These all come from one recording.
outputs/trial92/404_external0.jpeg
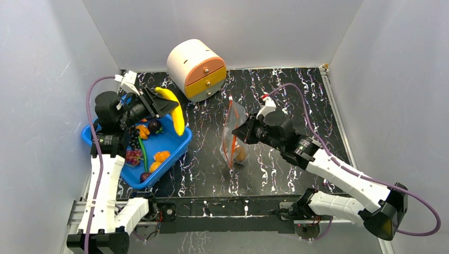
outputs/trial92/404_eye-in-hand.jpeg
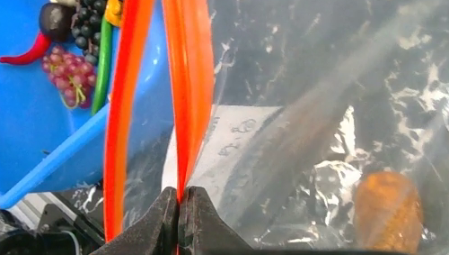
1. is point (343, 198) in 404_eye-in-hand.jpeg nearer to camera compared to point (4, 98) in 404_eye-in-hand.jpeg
Yes
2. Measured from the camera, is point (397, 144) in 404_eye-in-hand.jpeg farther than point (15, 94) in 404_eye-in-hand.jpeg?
No
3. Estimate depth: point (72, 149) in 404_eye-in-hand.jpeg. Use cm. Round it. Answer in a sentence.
Along the camera's viewing axis, point (72, 149) in 404_eye-in-hand.jpeg is 37 cm out.
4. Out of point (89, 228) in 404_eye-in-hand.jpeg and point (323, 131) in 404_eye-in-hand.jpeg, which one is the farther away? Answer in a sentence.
Between point (89, 228) in 404_eye-in-hand.jpeg and point (323, 131) in 404_eye-in-hand.jpeg, the one lying at greater depth is point (89, 228) in 404_eye-in-hand.jpeg.
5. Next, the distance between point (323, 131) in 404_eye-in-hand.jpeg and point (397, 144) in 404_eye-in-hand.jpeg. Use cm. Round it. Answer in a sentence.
The Euclidean distance from point (323, 131) in 404_eye-in-hand.jpeg to point (397, 144) in 404_eye-in-hand.jpeg measures 7 cm.
